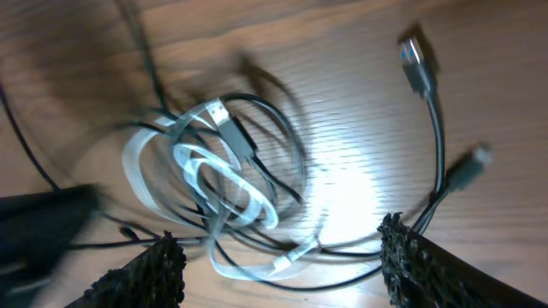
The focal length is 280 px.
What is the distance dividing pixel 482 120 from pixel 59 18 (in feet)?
1.023

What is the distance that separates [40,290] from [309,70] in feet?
0.727

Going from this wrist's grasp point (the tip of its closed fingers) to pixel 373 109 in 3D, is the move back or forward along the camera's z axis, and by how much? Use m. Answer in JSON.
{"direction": "forward", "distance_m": 0.084}

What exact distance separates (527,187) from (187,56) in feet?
0.793

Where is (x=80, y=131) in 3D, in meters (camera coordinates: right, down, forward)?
(-0.188, -0.021, 0.270)

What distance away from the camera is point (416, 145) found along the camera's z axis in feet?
0.594

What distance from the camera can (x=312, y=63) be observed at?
7.01 inches

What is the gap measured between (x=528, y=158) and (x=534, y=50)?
63mm

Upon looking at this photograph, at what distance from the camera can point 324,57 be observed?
17.4 cm

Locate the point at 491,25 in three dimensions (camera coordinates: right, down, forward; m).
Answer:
(0.114, -0.066, 0.143)

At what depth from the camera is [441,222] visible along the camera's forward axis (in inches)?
7.87

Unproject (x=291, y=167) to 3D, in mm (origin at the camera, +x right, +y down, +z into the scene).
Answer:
(16, 11, 217)

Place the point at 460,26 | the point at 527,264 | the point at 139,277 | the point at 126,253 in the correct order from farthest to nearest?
the point at 126,253
the point at 527,264
the point at 460,26
the point at 139,277

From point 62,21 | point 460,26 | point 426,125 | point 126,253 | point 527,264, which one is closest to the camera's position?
point 460,26

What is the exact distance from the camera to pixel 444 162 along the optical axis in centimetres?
18.0

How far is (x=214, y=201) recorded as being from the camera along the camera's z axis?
0.258 meters

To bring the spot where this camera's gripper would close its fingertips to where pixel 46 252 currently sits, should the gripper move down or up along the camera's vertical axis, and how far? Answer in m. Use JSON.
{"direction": "down", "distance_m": 0.029}

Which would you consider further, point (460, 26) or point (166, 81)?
point (166, 81)

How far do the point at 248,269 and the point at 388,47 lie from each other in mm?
239

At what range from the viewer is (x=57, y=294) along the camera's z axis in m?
0.465

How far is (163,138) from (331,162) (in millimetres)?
145

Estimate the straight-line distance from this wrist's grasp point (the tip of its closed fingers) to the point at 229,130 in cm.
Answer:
12.5

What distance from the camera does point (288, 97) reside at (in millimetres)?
192

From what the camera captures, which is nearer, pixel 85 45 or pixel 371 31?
pixel 371 31

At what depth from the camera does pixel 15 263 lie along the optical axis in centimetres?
15.8

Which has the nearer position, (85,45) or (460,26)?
(460,26)

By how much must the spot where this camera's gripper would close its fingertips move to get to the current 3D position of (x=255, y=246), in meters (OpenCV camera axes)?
(-0.015, 0.056, 0.173)
